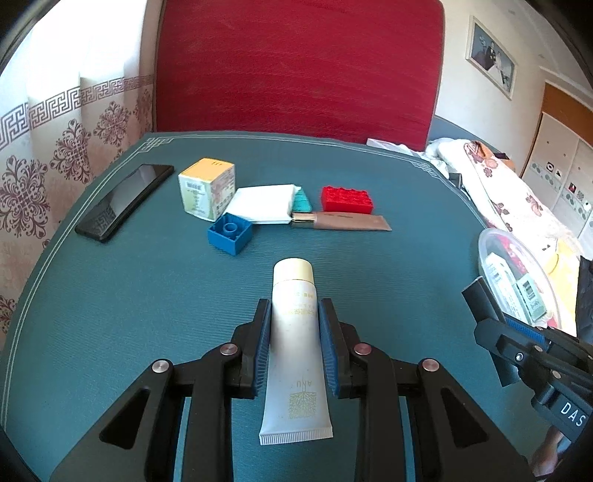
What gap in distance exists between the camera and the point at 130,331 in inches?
5.48

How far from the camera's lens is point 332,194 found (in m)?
0.272

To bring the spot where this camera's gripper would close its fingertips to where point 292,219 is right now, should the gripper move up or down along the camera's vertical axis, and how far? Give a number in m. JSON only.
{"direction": "up", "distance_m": 0.066}

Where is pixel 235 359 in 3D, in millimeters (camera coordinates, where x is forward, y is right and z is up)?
(75, -21, -41)

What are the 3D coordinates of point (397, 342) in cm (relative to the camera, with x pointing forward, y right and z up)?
(16.7, 9.0, -7.9)

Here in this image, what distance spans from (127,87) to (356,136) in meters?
1.167

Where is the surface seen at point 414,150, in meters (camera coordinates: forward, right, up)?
(1.339, 0.867, 0.696)

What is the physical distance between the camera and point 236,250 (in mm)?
206

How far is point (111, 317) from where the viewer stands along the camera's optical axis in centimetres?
14.2

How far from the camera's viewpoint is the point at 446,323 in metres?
0.183

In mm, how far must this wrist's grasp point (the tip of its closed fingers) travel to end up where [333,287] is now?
79

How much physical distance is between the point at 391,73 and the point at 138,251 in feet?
4.895

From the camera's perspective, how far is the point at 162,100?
0.787 m

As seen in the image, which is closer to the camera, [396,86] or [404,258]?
[404,258]

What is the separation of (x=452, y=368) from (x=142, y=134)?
3.727 ft

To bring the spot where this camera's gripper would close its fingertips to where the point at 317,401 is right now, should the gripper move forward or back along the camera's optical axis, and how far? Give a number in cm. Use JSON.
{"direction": "back", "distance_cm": 4.2}

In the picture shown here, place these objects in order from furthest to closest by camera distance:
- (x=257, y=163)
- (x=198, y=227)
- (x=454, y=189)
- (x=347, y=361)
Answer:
(x=454, y=189), (x=257, y=163), (x=198, y=227), (x=347, y=361)

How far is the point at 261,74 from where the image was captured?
0.844 meters

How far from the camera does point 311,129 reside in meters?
1.088

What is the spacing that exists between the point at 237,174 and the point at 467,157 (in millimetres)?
1587

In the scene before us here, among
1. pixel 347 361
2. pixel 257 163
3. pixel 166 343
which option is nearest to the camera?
pixel 347 361

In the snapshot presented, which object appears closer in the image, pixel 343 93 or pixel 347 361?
pixel 347 361

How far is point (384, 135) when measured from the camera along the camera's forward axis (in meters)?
1.210

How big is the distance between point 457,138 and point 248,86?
70.82 inches

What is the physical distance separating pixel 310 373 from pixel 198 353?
91mm

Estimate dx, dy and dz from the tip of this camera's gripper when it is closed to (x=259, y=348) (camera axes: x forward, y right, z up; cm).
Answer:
(-4.8, -1.2, -0.4)

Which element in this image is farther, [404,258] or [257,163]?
[257,163]
